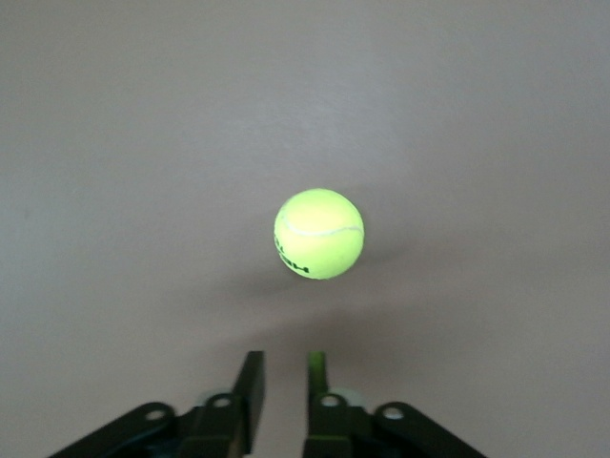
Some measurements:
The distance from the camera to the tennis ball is 9 inches.
